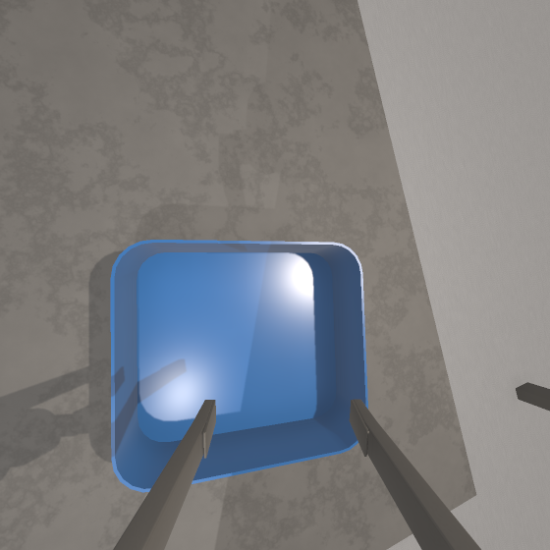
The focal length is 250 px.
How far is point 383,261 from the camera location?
373 mm

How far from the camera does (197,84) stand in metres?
0.32

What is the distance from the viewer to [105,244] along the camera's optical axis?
287 millimetres

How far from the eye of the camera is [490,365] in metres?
1.50

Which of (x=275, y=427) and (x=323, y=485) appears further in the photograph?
(x=323, y=485)

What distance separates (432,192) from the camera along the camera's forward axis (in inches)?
56.95

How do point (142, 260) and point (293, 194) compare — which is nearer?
point (142, 260)

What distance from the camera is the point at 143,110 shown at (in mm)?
302

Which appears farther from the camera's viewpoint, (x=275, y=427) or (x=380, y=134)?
(x=380, y=134)

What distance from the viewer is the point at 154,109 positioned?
12.02 inches

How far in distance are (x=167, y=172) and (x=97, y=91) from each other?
11.4 centimetres

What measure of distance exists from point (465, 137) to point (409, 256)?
167.3 centimetres

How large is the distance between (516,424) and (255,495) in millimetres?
2000

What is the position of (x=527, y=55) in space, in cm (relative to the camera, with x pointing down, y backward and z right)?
(-144.9, -168.1, 166.9)

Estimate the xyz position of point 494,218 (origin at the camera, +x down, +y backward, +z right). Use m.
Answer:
(-0.344, -1.551, 1.336)

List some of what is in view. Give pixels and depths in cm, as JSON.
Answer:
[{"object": "bin", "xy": [234, 354], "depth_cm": 31.3}]

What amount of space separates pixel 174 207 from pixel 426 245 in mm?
1479

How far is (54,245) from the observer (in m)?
0.28
